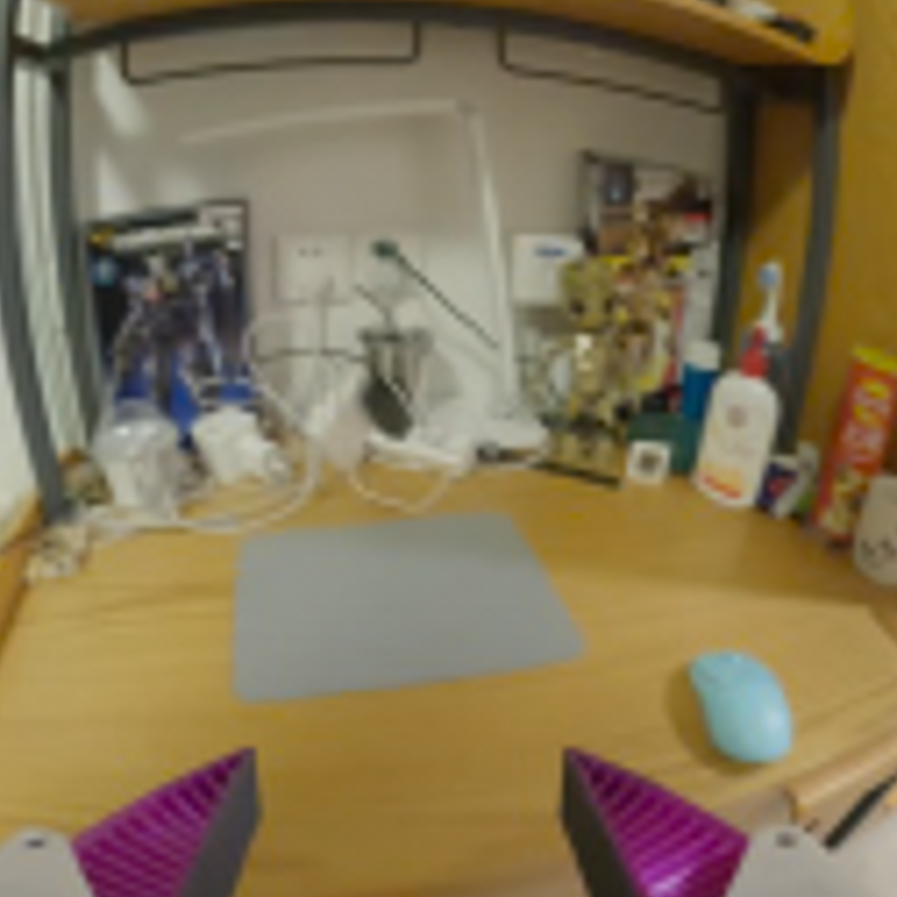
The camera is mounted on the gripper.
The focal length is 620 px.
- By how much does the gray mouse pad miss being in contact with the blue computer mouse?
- around 9.2 centimetres
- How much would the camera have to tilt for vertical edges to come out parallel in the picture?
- around 26°
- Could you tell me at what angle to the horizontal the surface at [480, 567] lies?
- around 0°
